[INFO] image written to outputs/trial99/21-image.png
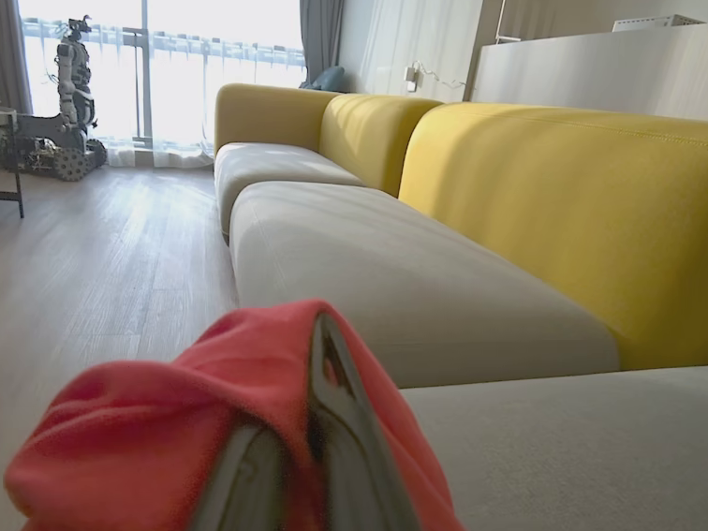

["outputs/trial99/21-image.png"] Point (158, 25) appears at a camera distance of 326 cm.
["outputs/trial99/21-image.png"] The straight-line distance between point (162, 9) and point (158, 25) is 12 cm.
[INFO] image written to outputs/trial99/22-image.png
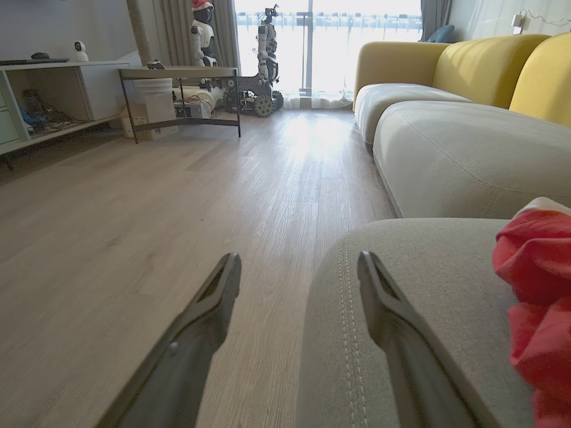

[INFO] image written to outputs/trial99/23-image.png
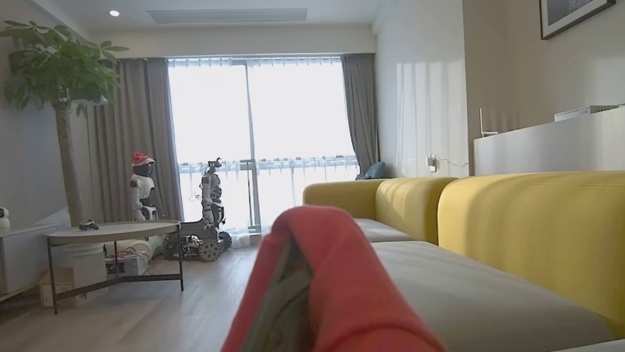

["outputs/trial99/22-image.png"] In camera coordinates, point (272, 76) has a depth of 303 cm.
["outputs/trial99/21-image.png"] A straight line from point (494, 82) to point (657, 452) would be 156 cm long.
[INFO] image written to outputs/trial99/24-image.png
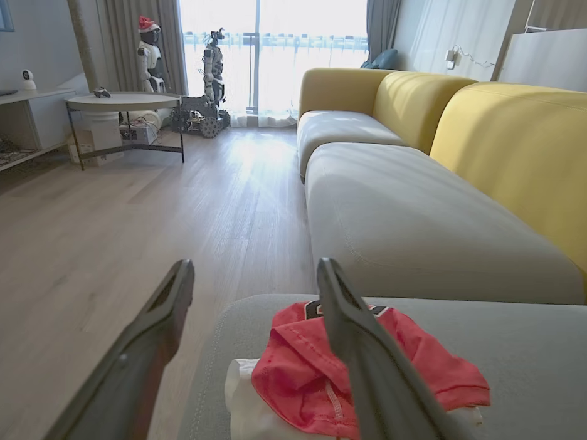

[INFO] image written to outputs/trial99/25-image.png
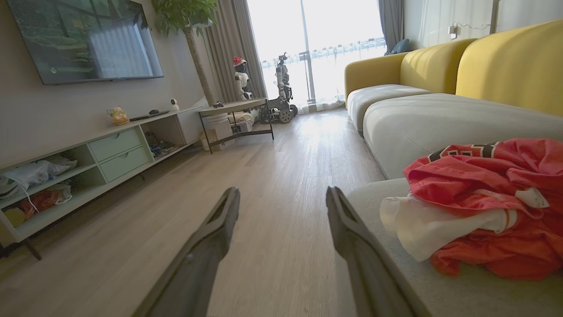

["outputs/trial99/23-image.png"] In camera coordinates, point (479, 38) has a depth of 216 cm.
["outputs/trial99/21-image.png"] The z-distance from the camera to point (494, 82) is 175 cm.
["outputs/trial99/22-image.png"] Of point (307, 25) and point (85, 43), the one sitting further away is point (307, 25).
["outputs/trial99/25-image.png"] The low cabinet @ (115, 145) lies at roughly 155 cm from the camera.
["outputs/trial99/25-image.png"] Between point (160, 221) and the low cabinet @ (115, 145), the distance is 75 cm.
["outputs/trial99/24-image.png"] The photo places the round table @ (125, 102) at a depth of 199 cm.
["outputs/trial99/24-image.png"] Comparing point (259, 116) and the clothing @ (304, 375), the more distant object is point (259, 116).
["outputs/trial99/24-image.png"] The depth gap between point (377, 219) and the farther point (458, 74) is 118 cm.
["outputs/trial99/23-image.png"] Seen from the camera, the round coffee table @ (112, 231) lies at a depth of 227 cm.
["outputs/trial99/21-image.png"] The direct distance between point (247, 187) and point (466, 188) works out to 70 cm.
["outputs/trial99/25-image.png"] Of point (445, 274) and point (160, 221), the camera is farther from point (160, 221).
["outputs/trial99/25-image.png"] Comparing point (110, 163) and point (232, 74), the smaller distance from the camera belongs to point (110, 163).
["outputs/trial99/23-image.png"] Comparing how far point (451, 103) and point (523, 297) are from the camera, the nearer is point (523, 297).
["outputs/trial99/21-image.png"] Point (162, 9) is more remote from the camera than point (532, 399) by 272 cm.
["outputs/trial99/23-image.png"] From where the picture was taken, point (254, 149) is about 413 cm away.
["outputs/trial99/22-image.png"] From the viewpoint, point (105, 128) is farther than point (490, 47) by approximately 90 cm.
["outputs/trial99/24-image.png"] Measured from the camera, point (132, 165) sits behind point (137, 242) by 90 cm.
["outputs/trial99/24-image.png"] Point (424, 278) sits 69 cm from the camera.
